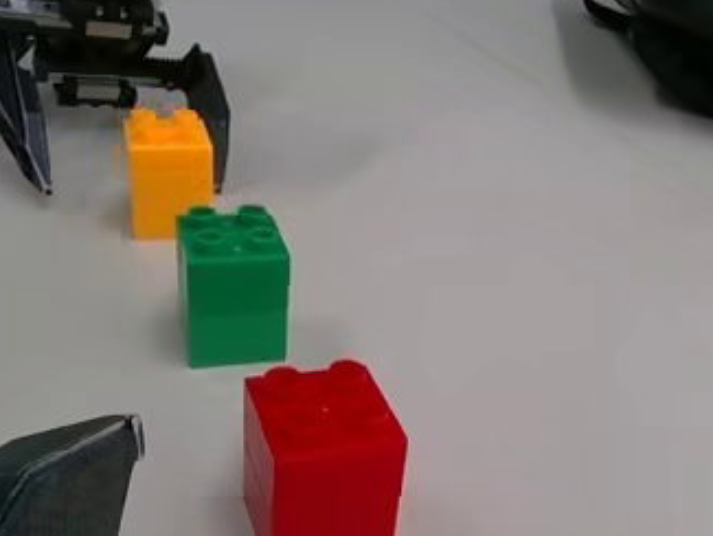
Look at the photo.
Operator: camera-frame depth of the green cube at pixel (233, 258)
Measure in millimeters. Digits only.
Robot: 262
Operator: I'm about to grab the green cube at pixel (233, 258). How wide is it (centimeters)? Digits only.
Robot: 3.3
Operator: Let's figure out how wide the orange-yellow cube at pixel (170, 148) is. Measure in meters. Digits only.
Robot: 0.030
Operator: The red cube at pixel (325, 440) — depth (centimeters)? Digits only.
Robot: 19.6
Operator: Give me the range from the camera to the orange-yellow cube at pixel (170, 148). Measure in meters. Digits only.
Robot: 0.318
